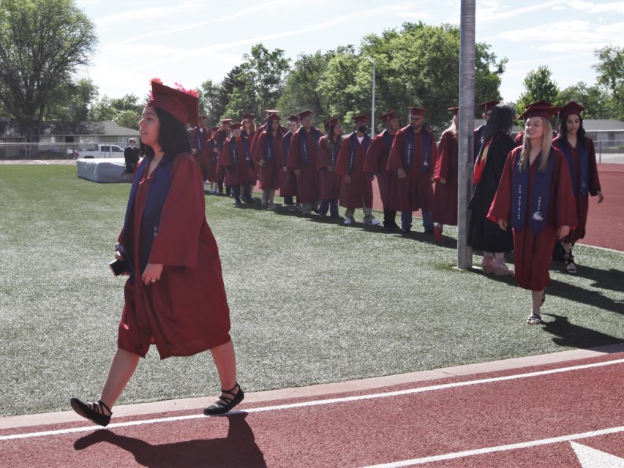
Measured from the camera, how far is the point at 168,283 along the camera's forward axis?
4.12 m

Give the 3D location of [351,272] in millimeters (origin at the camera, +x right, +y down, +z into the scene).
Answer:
(443, 431, 9243)

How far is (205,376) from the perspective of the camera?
522 centimetres

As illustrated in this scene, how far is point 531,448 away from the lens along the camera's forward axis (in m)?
3.89

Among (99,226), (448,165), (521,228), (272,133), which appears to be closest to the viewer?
(521,228)

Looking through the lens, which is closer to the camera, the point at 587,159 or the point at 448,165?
the point at 587,159

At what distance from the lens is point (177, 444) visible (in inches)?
158

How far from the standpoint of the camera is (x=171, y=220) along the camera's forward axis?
4018mm

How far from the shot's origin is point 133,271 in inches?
167

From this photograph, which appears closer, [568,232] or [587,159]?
[568,232]

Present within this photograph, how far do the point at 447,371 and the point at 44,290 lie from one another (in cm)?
459

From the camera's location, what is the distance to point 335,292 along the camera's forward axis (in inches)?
316

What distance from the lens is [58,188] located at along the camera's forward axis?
86.2ft

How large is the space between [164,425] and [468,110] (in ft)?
19.3

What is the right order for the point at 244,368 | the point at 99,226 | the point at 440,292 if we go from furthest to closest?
the point at 99,226, the point at 440,292, the point at 244,368

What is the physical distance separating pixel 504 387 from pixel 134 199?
7.91 ft

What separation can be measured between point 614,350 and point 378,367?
67.9 inches

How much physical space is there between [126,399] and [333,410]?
121cm

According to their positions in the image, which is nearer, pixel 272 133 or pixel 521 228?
pixel 521 228

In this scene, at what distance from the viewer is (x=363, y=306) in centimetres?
738

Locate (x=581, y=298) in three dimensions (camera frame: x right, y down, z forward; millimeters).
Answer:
(2531, 609, 7707)

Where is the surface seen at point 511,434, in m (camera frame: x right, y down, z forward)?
(0.99, 1.00, 4.08)

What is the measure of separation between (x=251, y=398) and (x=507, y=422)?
1456mm
